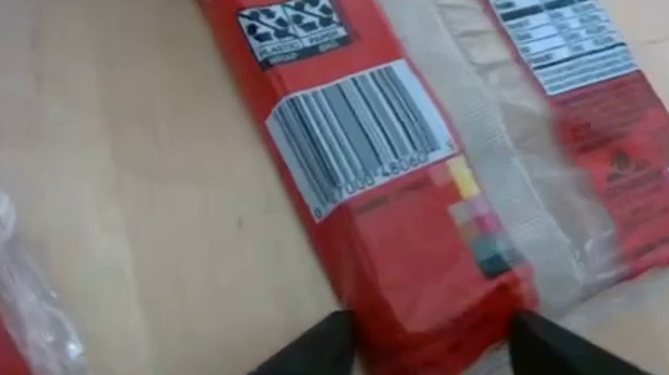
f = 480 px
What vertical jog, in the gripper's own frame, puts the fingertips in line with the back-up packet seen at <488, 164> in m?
up by 0.035m
